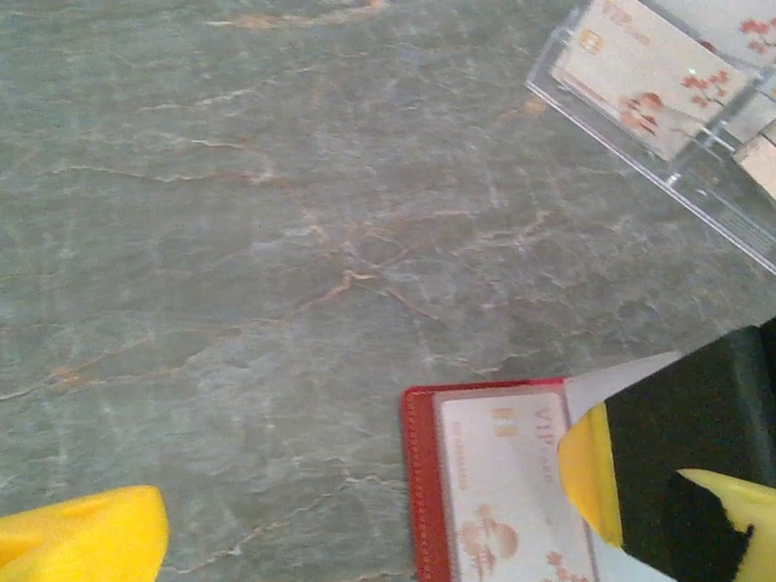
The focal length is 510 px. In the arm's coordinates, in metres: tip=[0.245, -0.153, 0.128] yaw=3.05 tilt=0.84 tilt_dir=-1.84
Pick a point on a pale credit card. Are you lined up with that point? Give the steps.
Pale credit card: pixel (520, 541)
Where the gripper would land if lowered straight down: (358, 504)
Error right in the picture ≈ 0.067 m
Error up in the picture ≈ -0.014 m
Picture right, in the arm's axes = (cos(yaw), sin(yaw)) = (cos(3.05), sin(3.05)) = (-0.996, 0.091)
Picture up, in the arm's axes = (-sin(yaw), cos(yaw)) = (-0.091, -0.996)
Move = error right × picture right + error up × picture up = 0.067 × (-0.996, 0.091) + (-0.014) × (-0.091, -0.996) = (-0.065, 0.020) m
Target = tip + move = (0.245, -0.153) + (-0.065, 0.020) = (0.180, -0.133) m
Length of the move = √((-0.065)² + 0.020²) = 0.068 m
Lined up (within 0.02 m)? 0.068 ≥ 0.02, so no
